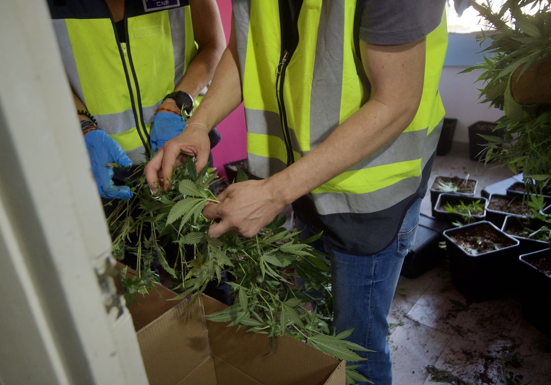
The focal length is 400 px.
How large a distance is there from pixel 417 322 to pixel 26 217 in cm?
228

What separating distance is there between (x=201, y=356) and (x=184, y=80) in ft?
3.24

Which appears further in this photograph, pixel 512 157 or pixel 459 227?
pixel 459 227

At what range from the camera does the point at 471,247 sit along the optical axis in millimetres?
2379

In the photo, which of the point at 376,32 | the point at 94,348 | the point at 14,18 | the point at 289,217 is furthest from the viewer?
the point at 289,217

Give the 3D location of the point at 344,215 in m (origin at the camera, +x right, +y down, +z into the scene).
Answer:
(0.19, 0.06, 1.10)

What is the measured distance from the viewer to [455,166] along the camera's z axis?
13.1 feet

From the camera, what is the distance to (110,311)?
0.38 m

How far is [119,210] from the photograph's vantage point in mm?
1301

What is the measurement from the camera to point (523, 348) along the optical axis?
6.61 feet

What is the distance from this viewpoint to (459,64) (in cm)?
422

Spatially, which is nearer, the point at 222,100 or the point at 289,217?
the point at 222,100

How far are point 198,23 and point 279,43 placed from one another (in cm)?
69

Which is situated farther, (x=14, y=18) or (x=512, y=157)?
(x=512, y=157)

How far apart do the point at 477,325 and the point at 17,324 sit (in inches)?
91.7

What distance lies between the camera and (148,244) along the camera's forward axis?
113 centimetres

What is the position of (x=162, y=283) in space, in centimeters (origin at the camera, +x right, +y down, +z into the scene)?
(-73, 59, 261)

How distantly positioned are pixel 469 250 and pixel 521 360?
628 mm

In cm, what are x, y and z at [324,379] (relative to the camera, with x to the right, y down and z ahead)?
(12, 44, 95)

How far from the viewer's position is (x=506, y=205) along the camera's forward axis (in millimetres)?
2824

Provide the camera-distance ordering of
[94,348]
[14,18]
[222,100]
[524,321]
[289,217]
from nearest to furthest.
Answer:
[14,18], [94,348], [222,100], [524,321], [289,217]

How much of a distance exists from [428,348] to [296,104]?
5.32ft

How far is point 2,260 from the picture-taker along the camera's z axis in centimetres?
33
